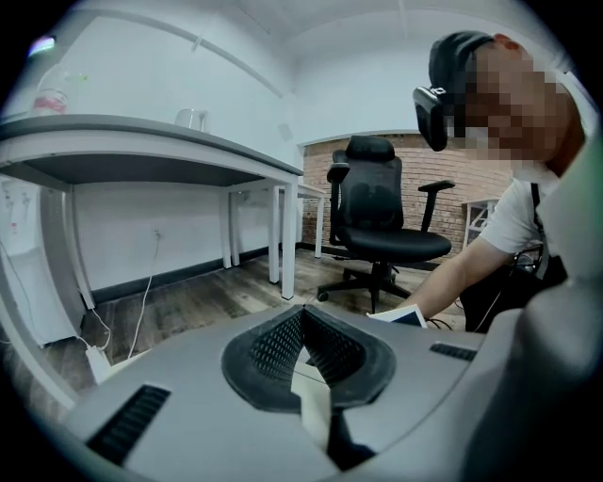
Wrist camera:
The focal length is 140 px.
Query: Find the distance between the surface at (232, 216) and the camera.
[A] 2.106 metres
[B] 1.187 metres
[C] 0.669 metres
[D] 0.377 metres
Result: [B] 1.187 metres
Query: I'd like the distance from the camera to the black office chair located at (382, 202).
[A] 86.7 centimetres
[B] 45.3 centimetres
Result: [A] 86.7 centimetres
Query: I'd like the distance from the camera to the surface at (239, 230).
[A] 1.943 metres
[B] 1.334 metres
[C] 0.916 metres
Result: [B] 1.334 metres
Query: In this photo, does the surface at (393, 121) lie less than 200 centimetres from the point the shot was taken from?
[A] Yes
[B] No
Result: [A] Yes
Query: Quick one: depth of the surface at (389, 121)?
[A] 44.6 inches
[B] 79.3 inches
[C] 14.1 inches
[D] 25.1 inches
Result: [A] 44.6 inches
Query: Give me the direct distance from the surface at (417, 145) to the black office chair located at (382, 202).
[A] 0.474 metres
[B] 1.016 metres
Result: [B] 1.016 metres
